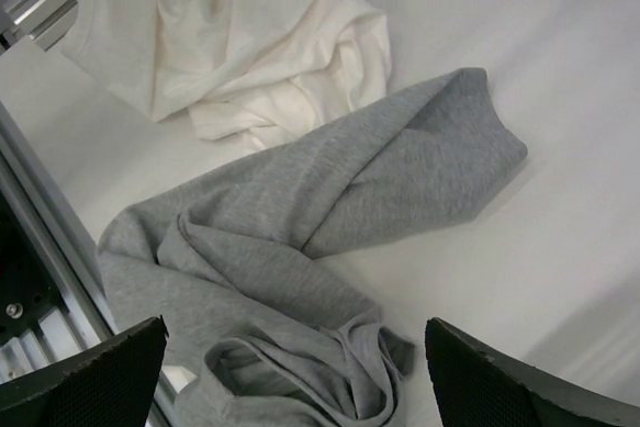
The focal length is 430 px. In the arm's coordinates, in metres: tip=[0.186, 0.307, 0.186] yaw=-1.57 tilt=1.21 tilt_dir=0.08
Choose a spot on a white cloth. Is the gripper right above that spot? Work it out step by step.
White cloth: at (267, 70)
Going straight down, the gripper lands at: (336, 364)
Error right in the image ~ -0.053 m
Error up in the image ~ 0.241 m
Image right, in the arm's axes = (cos(yaw), sin(yaw)) = (cos(-1.57), sin(-1.57)) = (0.001, -1.000)
Image up, in the arm's axes = (-sin(yaw), cos(yaw)) = (1.000, 0.001)
Move = error right * image right + error up * image up = -0.053 * (0.001, -1.000) + 0.241 * (1.000, 0.001) = (0.241, 0.053) m
New position = tip + move = (0.186, 0.307) + (0.241, 0.053) = (0.427, 0.360) m
Length of the move = sqrt(0.241**2 + 0.053**2) = 0.247 m
Lined up (within 0.02 m)? 0.247 >= 0.02, so no
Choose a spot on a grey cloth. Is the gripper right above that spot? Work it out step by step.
Grey cloth: at (294, 357)
Going straight down, the gripper lands at: (336, 364)
Error right in the image ~ -0.027 m
Error up in the image ~ 0.005 m
Image right, in the arm's axes = (cos(yaw), sin(yaw)) = (cos(-1.57), sin(-1.57)) = (0.001, -1.000)
Image up, in the arm's axes = (-sin(yaw), cos(yaw)) = (1.000, 0.001)
Move = error right * image right + error up * image up = -0.027 * (0.001, -1.000) + 0.005 * (1.000, 0.001) = (0.005, 0.027) m
New position = tip + move = (0.186, 0.307) + (0.005, 0.027) = (0.191, 0.334) m
Length of the move = sqrt(0.005**2 + 0.027**2) = 0.027 m
Lined up (within 0.02 m)? 0.027 >= 0.02, so no
